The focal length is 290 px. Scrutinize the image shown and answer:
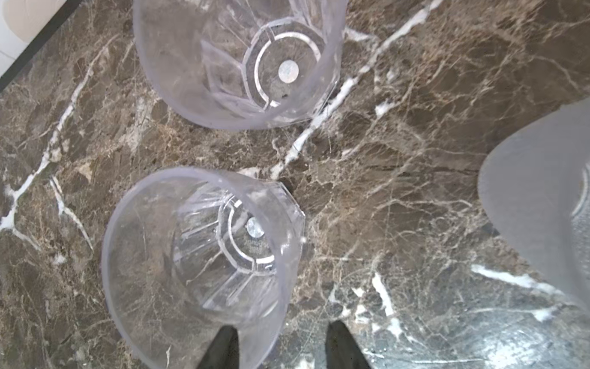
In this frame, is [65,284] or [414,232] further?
[65,284]

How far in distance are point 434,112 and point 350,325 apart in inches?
5.32

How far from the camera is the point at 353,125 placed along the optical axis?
18.2 cm

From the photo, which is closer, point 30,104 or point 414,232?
point 414,232

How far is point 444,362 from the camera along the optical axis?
182 mm

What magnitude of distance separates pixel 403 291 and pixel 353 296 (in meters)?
0.031

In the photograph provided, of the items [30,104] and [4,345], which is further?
[4,345]

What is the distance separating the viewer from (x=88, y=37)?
222mm

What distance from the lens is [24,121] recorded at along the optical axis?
0.243 metres

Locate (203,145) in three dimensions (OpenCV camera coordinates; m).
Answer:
(-0.067, -0.027, 0.206)

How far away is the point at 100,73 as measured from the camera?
222 mm

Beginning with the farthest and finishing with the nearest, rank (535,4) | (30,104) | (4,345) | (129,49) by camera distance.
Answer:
(4,345) > (30,104) > (129,49) > (535,4)

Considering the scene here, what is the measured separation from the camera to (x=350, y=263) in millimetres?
190

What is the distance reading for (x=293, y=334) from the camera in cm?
20.3

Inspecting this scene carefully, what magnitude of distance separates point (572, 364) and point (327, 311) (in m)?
0.135

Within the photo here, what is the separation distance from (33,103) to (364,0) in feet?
0.923

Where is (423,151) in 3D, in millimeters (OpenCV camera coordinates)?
(76, -19, 174)

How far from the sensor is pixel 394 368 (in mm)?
189

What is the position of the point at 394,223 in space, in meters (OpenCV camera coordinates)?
(0.061, 0.023, 0.182)

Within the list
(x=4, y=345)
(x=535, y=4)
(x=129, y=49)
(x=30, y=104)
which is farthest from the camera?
(x=4, y=345)

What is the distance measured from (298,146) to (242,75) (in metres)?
0.061

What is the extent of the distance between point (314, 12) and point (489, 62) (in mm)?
103

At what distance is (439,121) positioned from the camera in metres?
0.171
